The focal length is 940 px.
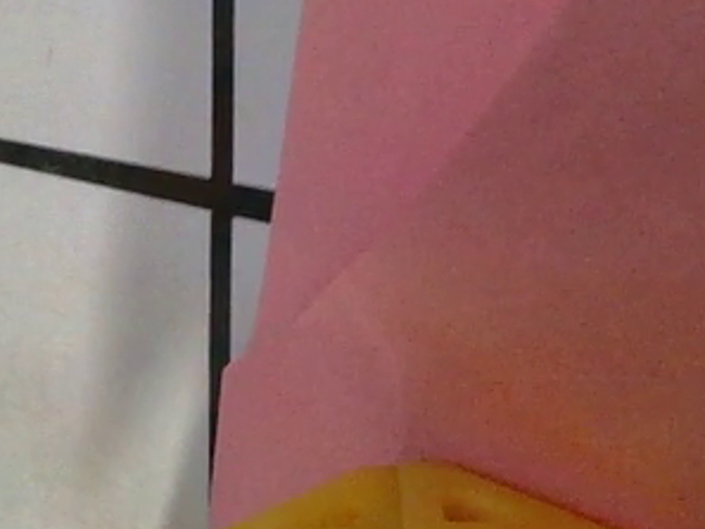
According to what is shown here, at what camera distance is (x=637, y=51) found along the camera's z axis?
6.6cm

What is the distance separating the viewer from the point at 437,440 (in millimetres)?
88

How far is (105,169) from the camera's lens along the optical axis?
12.6 cm

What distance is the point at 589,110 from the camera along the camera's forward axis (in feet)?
0.23

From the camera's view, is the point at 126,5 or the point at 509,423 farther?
the point at 126,5

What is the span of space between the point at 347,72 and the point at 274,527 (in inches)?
1.69

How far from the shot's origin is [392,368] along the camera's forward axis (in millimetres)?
89

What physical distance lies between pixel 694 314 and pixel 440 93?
0.03 m

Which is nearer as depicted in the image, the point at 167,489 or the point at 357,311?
the point at 357,311

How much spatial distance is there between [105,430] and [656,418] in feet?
0.28

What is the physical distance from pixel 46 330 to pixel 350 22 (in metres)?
0.08

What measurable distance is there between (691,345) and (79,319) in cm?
9.3

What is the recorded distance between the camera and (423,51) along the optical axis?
0.08 metres

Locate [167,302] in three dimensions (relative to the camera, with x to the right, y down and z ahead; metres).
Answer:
(-0.024, 0.005, 0.121)

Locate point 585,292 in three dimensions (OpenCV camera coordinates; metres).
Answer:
(0.018, 0.002, 0.073)

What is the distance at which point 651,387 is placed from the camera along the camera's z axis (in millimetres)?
72

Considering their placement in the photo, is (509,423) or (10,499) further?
(10,499)

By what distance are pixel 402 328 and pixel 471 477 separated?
0.01m

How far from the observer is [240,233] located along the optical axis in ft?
0.36

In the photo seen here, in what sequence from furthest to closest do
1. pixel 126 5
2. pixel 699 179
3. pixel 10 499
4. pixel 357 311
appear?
pixel 10 499 > pixel 126 5 > pixel 357 311 > pixel 699 179

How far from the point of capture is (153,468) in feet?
0.42

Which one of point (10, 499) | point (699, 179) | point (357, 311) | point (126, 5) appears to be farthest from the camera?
point (10, 499)

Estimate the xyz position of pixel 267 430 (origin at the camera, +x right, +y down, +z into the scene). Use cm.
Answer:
(-0.9, 1.8, 10.8)
